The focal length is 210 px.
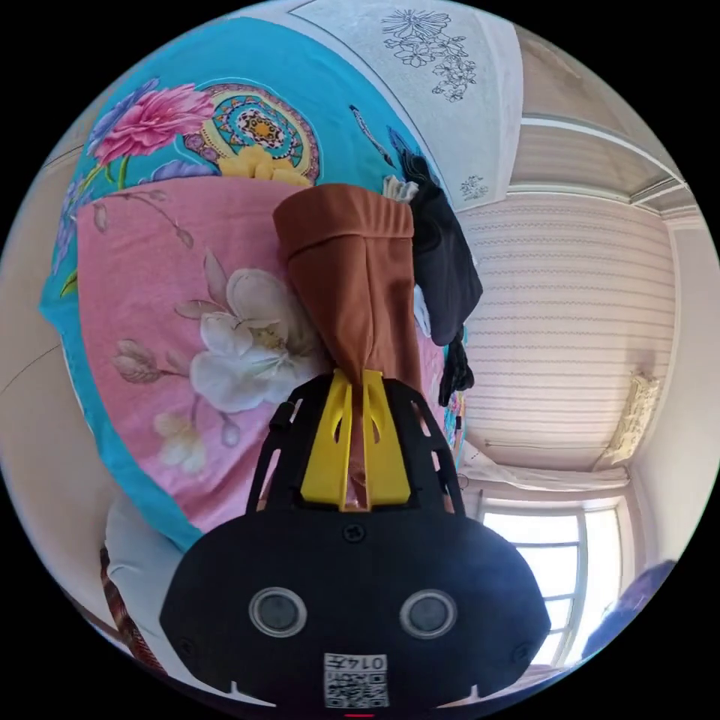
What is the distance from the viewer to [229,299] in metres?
0.14

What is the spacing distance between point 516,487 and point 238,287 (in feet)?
10.15

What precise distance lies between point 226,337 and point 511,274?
7.343ft

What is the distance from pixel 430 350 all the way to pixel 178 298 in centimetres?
65.6

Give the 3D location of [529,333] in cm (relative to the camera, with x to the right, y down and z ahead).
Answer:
(164.2, -33.2, 166.3)

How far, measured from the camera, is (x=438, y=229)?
28.9 centimetres

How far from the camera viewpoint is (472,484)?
2.22 m

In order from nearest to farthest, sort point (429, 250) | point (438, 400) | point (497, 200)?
point (429, 250)
point (438, 400)
point (497, 200)

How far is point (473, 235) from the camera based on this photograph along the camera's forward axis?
160.8cm

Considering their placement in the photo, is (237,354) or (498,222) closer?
(237,354)

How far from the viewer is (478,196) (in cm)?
122.2

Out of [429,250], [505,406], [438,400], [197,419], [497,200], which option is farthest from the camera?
[505,406]

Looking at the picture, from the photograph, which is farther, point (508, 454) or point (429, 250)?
point (508, 454)

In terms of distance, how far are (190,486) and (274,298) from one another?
0.18 metres

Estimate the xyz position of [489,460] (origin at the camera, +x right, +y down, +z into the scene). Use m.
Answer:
(1.565, 1.139, 2.171)

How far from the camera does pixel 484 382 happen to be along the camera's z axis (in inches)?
82.74

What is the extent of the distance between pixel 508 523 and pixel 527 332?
224.9cm

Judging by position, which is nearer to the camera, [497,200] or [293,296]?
[293,296]

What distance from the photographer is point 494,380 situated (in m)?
2.03

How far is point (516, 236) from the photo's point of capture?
139.3 centimetres

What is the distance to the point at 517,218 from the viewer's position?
1310mm

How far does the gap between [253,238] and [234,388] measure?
129 mm

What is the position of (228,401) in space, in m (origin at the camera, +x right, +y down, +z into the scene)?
(-0.106, 0.027, 0.146)
